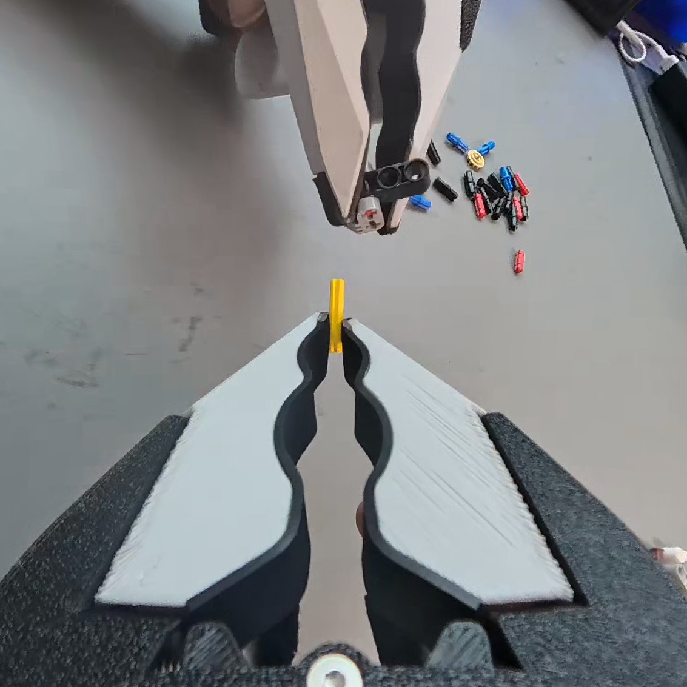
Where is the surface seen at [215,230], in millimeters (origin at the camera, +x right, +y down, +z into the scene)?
(-54, -47, 208)

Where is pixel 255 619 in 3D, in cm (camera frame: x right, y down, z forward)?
(-1.3, 4.0, 6.8)

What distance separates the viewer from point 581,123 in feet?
1.34

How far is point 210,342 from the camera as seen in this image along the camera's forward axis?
0.612ft

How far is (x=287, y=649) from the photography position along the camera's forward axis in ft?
0.51

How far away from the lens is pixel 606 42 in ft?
1.64

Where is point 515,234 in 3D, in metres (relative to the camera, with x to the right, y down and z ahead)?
(0.105, -0.066, 0.307)

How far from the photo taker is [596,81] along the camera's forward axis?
0.45 meters

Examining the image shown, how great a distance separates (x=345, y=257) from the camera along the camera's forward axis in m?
0.23

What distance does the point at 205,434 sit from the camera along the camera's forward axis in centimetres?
9.0

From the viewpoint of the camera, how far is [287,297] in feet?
0.69

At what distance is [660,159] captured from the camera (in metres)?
0.46
